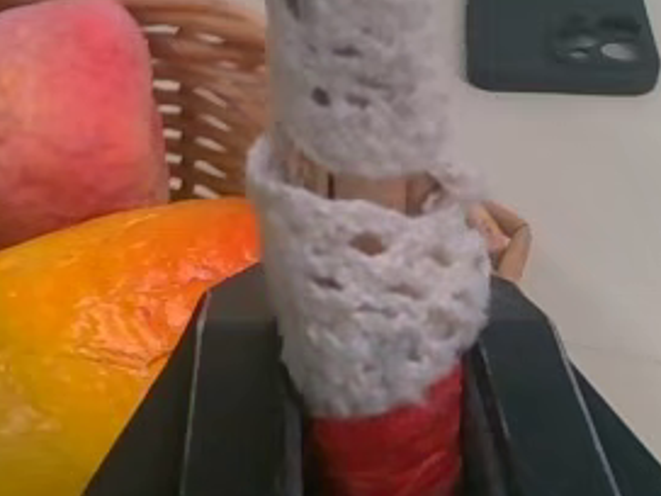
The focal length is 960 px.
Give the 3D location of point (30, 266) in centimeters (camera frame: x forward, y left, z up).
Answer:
(17.0, 5.4, -0.3)

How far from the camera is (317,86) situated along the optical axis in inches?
2.42

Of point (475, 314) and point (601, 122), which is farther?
point (601, 122)

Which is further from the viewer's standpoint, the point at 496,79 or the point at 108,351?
the point at 496,79

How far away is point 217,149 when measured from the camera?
0.25m

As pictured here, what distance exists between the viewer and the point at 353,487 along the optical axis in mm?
67

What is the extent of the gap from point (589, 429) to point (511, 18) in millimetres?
354

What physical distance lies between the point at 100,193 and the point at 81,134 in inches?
0.52

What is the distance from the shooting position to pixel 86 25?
0.702 feet

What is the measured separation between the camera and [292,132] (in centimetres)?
6.3

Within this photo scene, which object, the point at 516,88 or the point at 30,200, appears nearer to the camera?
the point at 30,200

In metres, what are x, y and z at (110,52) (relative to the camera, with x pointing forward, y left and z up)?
(0.214, 0.050, 0.044)

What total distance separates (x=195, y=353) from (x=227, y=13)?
18.7cm

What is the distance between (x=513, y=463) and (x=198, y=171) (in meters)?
0.20

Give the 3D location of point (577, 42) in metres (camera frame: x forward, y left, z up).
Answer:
(0.381, -0.096, 0.081)

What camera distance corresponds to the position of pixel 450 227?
0.212 ft

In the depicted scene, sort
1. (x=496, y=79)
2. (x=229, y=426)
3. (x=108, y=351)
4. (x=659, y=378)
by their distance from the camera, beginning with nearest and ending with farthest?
(x=229, y=426) → (x=108, y=351) → (x=659, y=378) → (x=496, y=79)

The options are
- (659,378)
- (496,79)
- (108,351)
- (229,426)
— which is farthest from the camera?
(496,79)

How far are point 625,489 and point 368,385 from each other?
1.8cm

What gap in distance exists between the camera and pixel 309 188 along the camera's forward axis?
2.50 inches

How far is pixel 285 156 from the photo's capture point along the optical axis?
0.06 metres

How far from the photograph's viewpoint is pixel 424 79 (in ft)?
0.20
